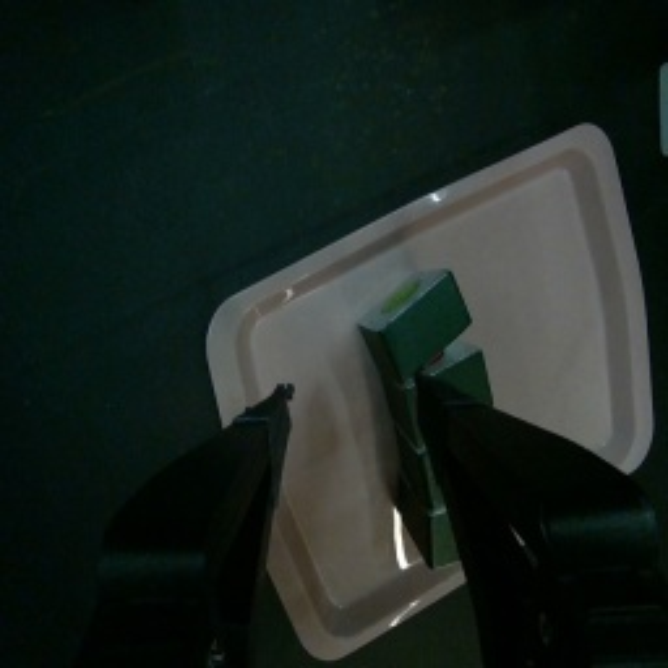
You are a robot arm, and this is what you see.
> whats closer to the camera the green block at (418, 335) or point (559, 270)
the green block at (418, 335)
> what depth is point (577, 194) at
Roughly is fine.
0.23 m
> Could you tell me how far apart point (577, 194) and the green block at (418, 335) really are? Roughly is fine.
0.13 m
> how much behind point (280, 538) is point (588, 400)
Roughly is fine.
0.04 m
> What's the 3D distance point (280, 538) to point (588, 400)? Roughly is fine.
0.19 m
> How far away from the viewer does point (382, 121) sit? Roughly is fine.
0.20 m
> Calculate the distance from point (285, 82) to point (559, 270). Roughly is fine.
0.17 m
